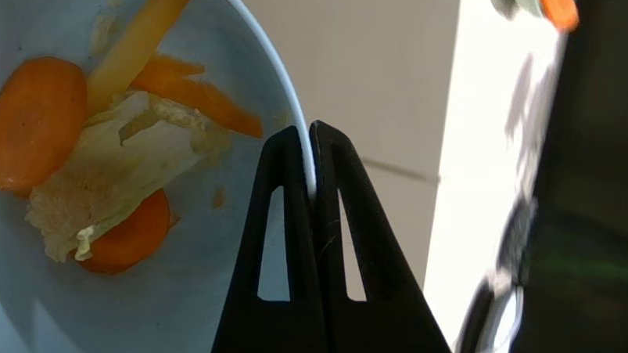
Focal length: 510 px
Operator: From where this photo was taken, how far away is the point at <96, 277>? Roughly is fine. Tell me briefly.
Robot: In camera coordinates, the point at <96, 277> has a depth of 0.16 meters.
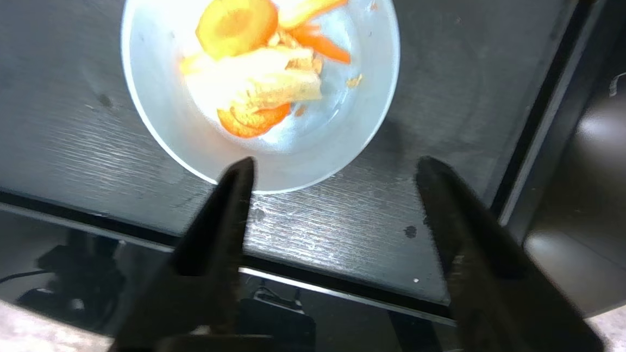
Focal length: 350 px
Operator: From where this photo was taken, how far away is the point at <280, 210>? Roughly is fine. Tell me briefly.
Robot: In camera coordinates, the point at <280, 210> has a depth of 0.21 meters.
